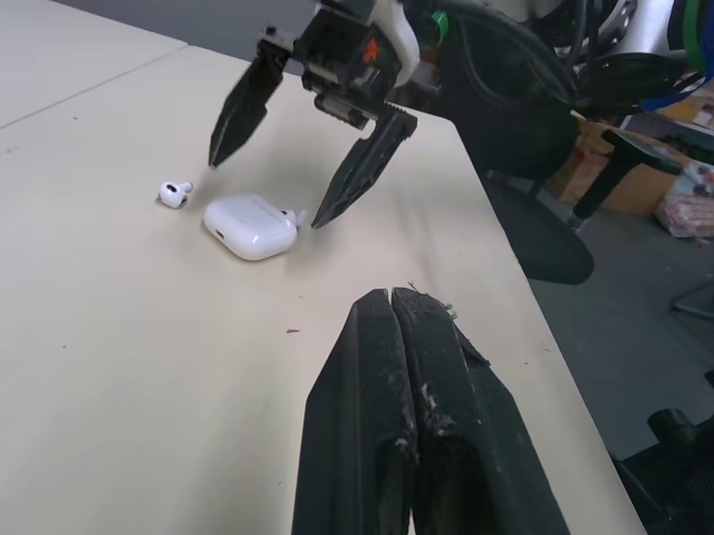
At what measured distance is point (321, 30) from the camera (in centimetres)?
23.0

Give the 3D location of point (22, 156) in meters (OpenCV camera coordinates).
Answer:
(-0.208, -0.071, 0.271)

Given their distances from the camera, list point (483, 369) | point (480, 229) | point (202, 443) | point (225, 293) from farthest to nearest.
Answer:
point (480, 229) > point (225, 293) > point (202, 443) > point (483, 369)

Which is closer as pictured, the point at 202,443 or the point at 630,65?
the point at 202,443

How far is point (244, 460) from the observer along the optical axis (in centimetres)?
16.2

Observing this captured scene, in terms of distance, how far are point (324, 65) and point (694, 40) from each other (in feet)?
0.73

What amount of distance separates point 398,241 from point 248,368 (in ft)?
0.53

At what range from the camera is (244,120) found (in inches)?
9.77

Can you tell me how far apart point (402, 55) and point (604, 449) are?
0.748ft

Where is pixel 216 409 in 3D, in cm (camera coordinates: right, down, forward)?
(-5.6, 5.5, 17.5)

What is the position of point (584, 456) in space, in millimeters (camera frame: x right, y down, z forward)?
(107, 88, 209)

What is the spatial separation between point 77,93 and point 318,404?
41.8 centimetres

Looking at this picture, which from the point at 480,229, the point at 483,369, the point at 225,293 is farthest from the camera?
the point at 480,229

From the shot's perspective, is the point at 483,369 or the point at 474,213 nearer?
the point at 483,369

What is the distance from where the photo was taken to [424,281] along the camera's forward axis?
0.29m

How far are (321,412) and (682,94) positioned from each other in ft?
1.13

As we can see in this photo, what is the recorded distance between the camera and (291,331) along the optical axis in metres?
0.22

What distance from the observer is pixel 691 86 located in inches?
11.19

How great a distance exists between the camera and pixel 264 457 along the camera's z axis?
0.17m

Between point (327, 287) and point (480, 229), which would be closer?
point (327, 287)

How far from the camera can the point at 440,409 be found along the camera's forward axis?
6.0 centimetres

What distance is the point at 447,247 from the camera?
33.3 cm

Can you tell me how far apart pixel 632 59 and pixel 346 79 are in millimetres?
191
